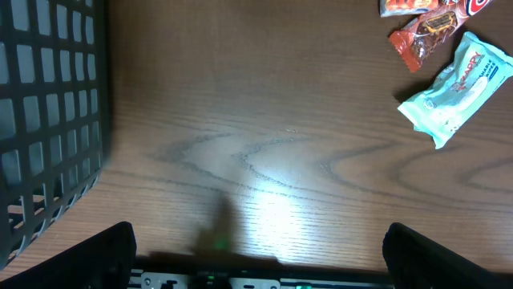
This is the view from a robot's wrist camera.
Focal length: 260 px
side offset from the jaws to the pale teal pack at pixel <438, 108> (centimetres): right 20.4
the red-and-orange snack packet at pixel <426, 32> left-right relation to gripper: right
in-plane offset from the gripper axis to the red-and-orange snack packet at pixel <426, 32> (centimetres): right 18.9, then up 5.9
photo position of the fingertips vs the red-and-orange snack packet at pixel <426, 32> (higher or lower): lower
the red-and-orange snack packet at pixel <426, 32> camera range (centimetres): 28.9
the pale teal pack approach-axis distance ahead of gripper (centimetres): 21.0
